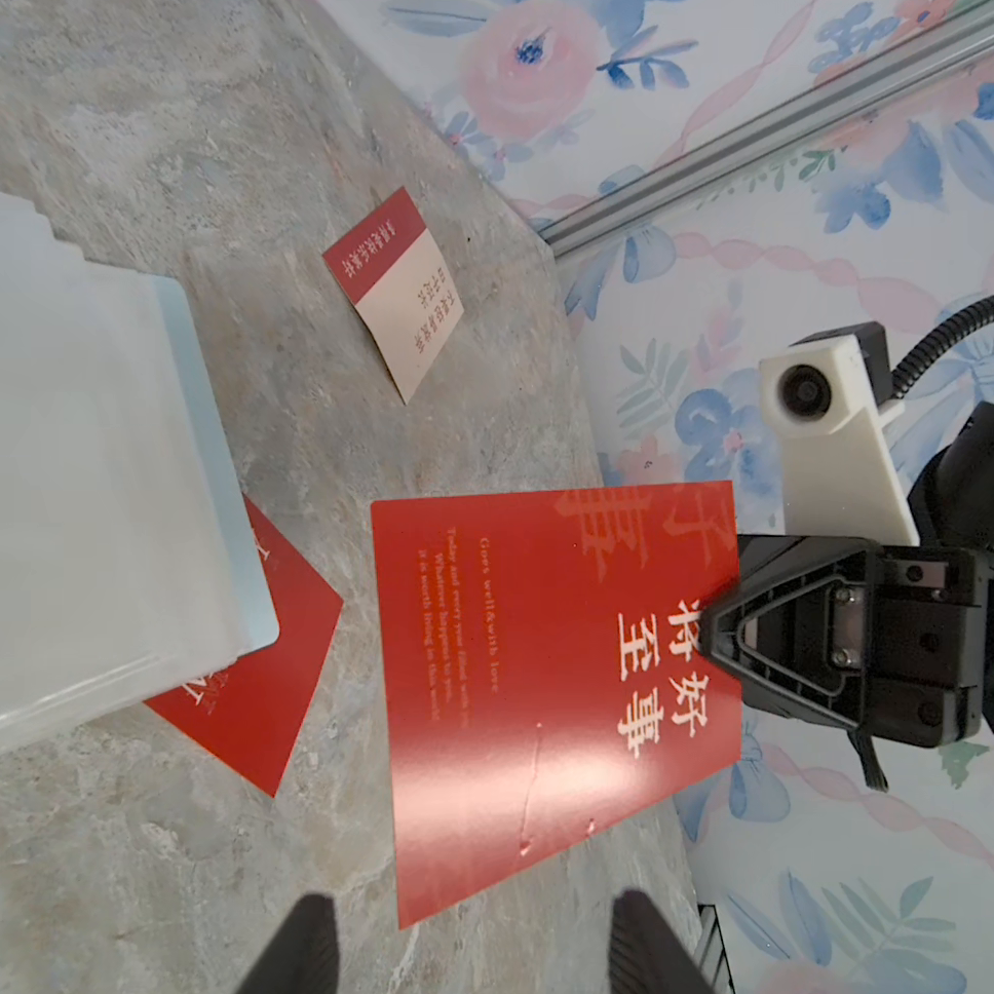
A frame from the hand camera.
the red card at (563, 709) is the destination; in depth from the camera, the cream-and-red card at (391, 272) goes closer
The way the cream-and-red card at (391, 272) must go, vertically in the frame, to land at the red card at (563, 709) is down.
For the red card at (563, 709) to get to the cream-and-red card at (391, 272), it must be dragged across the image to the left.
